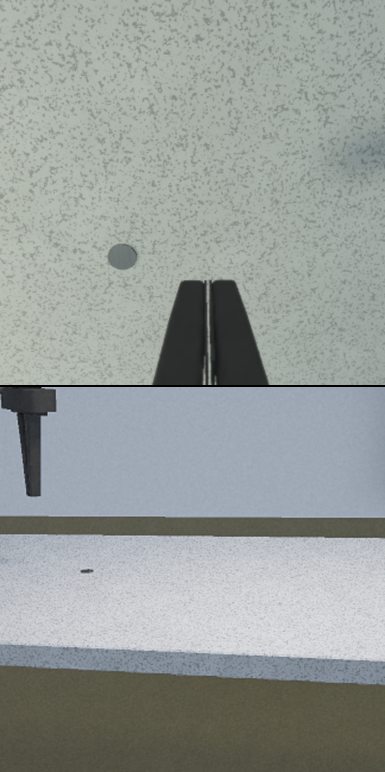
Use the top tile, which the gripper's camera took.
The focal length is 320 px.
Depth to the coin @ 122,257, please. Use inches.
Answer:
About 9.5in from the camera.
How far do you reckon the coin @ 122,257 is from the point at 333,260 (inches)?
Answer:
~6.4in
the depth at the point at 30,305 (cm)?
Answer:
I'd say 25.8cm.
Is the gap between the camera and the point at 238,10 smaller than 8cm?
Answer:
no
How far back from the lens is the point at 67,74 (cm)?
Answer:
20.2cm, roughly.
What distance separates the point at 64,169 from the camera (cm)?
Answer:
Depth: 22.2cm.
